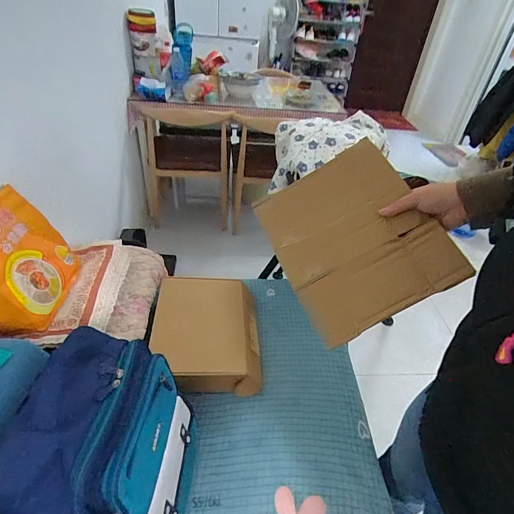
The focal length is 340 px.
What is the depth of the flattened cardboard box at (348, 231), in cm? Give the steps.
Edges: (317, 169), (402, 311)
Actual size: about 26.8 cm
Apparent size = sqrt((402 - 317)^2 + (311 - 169)^2) = 165 px
Depth = focal length * actual size / apparent size = 340 * 26.8 / 165 = 55.2 cm
